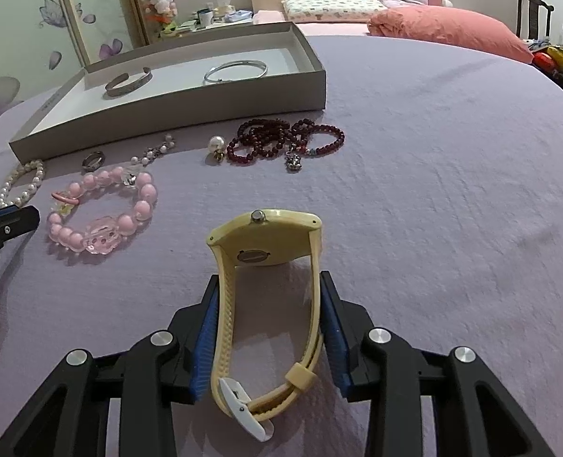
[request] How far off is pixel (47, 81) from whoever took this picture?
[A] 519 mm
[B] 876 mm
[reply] B
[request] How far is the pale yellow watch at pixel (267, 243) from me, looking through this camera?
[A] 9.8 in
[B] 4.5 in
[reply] B
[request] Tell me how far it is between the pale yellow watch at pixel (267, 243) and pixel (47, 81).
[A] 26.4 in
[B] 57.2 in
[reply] B
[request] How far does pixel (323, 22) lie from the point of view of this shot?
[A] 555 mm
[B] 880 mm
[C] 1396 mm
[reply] C
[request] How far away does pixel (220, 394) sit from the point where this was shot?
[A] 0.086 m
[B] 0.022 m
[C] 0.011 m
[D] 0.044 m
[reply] A
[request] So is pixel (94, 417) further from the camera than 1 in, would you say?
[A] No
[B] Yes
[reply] B
